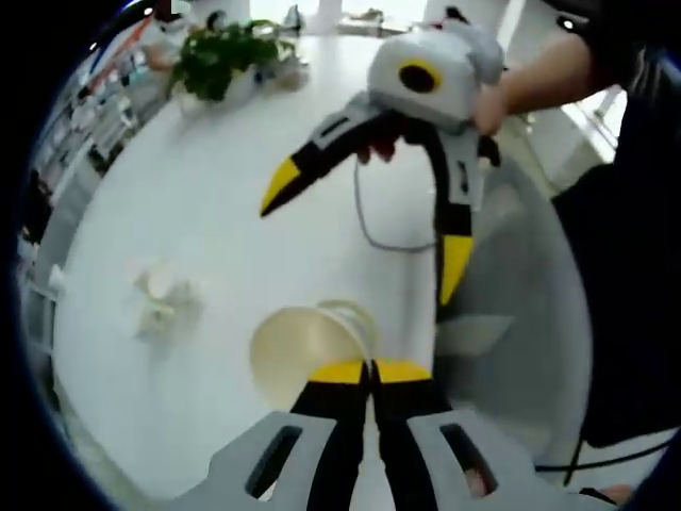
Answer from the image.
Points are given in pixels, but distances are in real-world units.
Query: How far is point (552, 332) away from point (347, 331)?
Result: ~9.1 inches
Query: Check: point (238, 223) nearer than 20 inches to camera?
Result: yes
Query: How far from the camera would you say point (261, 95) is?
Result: ~20.3 inches
